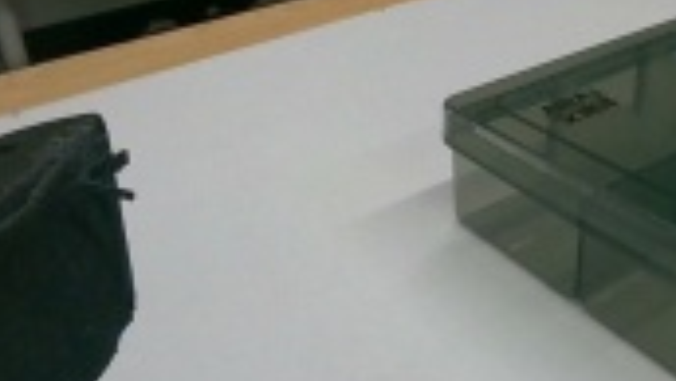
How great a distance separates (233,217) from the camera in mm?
320

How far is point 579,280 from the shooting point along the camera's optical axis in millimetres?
250

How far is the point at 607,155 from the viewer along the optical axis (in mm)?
251

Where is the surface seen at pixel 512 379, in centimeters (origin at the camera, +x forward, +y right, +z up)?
(23.6, 5.0, -5.3)

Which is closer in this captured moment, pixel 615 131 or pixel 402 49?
pixel 615 131

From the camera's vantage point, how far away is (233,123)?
1.264 ft

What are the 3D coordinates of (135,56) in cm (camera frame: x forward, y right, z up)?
(50.4, -11.0, 7.5)

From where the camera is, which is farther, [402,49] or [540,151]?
[402,49]

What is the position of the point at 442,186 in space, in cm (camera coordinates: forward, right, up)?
(32.6, 4.1, 0.2)

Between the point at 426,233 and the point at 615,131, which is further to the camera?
the point at 426,233

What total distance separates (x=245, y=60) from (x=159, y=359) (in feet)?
0.715

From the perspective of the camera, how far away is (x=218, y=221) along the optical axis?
31.9 cm

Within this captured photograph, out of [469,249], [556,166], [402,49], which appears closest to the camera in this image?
[556,166]

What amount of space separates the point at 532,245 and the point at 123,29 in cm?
172.6

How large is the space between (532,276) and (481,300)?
2.1 cm

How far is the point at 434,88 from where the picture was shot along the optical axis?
0.402m

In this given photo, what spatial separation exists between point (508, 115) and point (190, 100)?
0.174 meters

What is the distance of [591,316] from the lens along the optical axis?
0.252 meters

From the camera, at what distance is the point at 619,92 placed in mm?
323

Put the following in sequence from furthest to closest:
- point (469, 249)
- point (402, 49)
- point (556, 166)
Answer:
point (402, 49) > point (469, 249) > point (556, 166)

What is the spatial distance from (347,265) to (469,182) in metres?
0.049

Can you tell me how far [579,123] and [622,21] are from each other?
220 mm

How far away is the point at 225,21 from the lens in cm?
54.6
